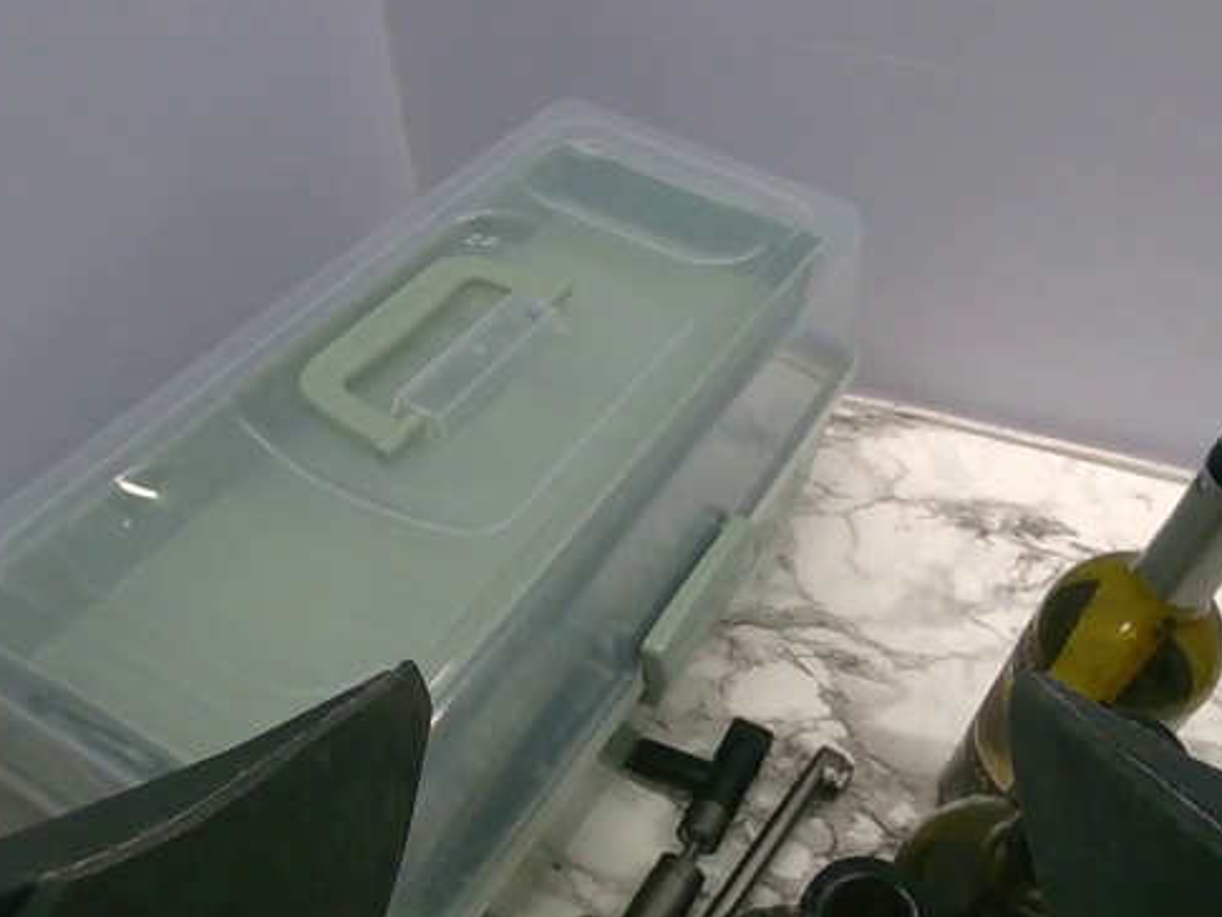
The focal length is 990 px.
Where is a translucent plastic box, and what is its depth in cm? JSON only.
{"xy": [505, 457], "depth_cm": 38.1}
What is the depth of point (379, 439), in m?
0.378
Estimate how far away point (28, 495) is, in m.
0.344
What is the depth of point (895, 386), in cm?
72.5
